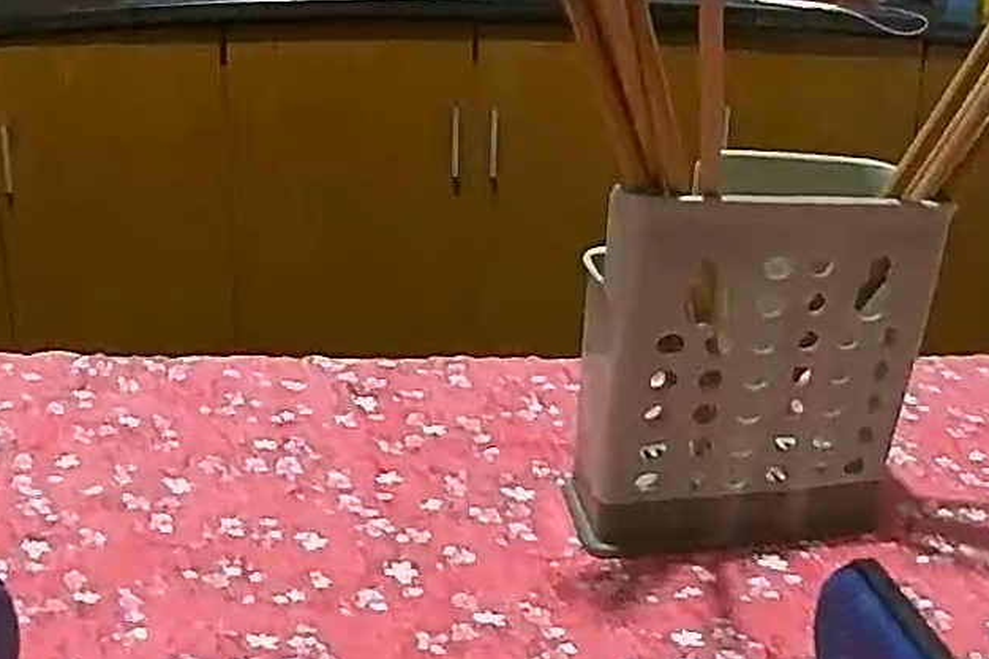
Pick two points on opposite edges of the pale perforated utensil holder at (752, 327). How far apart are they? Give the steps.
True span: about 15.8 cm
Opposite edges: (744, 547), (774, 154)
Span in pixels = sqrt((774 - 744)^2 + (547 - 154)^2) = 394 px
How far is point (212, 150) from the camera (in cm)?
147.1
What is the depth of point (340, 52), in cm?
143.5
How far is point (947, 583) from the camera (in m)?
0.336
